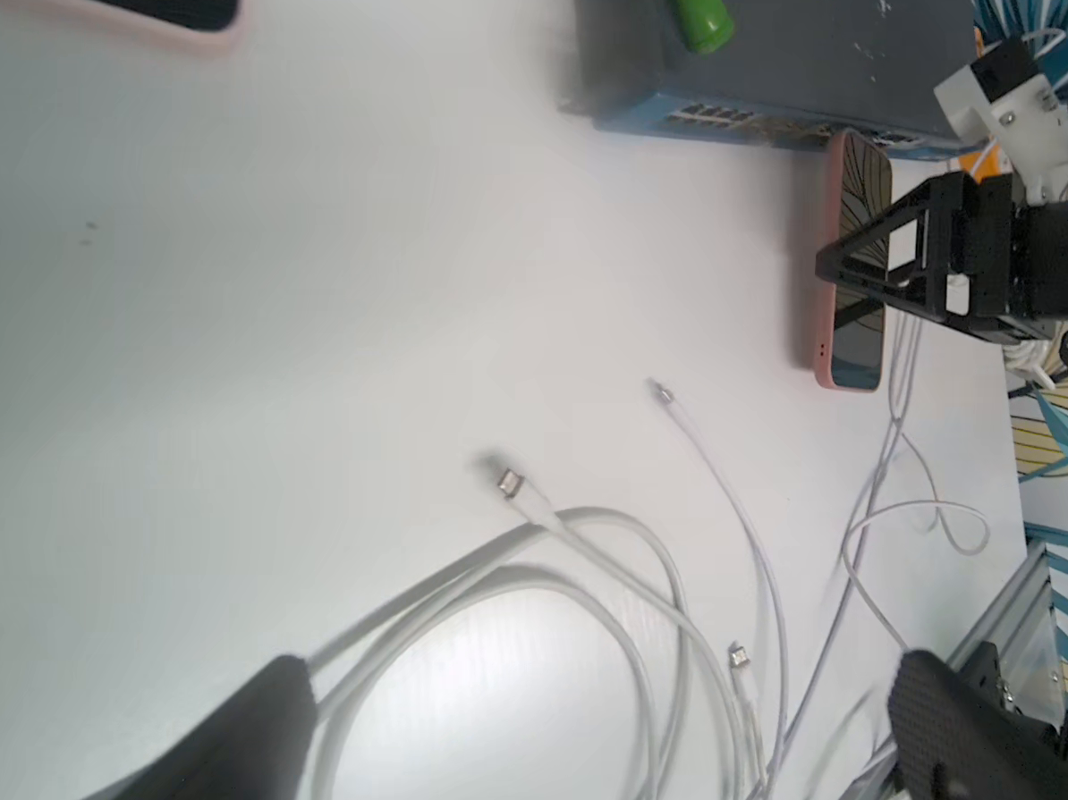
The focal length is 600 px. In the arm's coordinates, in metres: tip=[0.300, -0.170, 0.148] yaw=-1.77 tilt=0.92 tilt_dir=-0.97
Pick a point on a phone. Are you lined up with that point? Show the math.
Phone: pixel (855, 351)
Spot straight below the gripper: (322, 552)
Offset right in the image ≈ 0.305 m
Offset up in the image ≈ 0.079 m
Image right, in the arm's axes = (cos(yaw), sin(yaw)) = (cos(-1.77), sin(-1.77)) = (-0.198, -0.980)
Image up, in the arm's axes = (-sin(yaw), cos(yaw)) = (0.980, -0.198)
Move = offset right · image right + offset up · image up = 0.305 · (-0.198, -0.980) + 0.079 · (0.980, -0.198) = (0.017, -0.315) m
New position = tip + move = (0.300, -0.170) + (0.017, -0.315) = (0.317, -0.485) m
Length of the move = √(0.017² + (-0.315)²) = 0.315 m
Lined up (within 0.02 m)? 0.315 ≥ 0.02, so no
